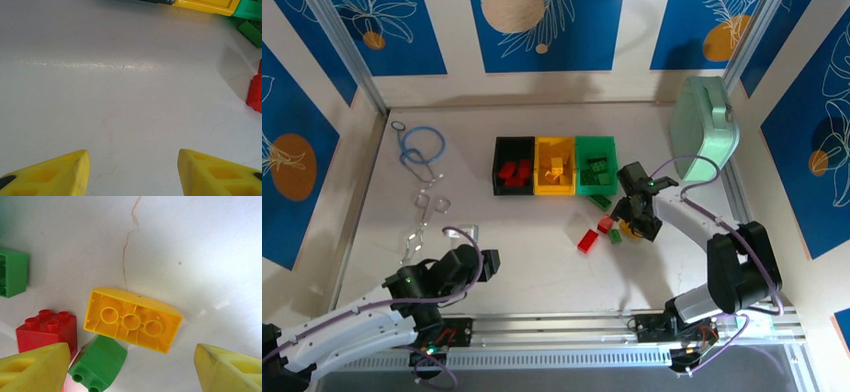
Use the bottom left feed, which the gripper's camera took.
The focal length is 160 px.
lateral correction for the red brick at x=47, y=328	Left.
finger alignment to the green brick at x=98, y=363	0.026 m left, 0.032 m down.
forward distance from the fingertips along the tool axis to the upturned yellow brick at x=133, y=319	0.029 m.
forward distance from the fingertips along the tool axis to the green brick at x=98, y=363	0.018 m.
